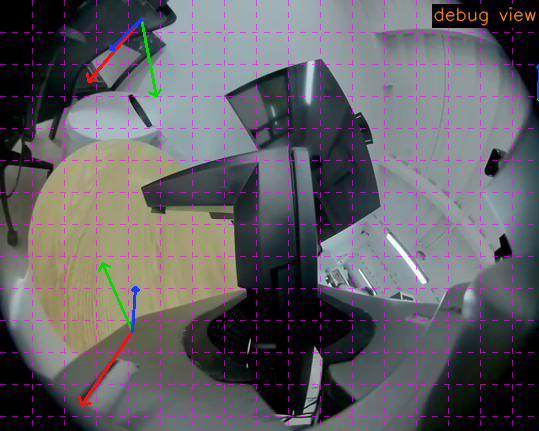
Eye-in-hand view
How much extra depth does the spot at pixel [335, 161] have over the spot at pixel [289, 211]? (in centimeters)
64.1
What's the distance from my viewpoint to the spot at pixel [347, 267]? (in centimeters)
373.6
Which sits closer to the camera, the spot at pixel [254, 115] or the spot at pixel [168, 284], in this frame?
spot at pixel [168, 284]
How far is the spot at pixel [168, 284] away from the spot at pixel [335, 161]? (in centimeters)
92.3
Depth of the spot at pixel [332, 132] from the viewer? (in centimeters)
64.6
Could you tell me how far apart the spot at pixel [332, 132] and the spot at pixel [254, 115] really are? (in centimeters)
47.9
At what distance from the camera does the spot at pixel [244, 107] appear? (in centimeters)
57.1
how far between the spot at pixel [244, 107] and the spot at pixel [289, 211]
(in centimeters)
80.2
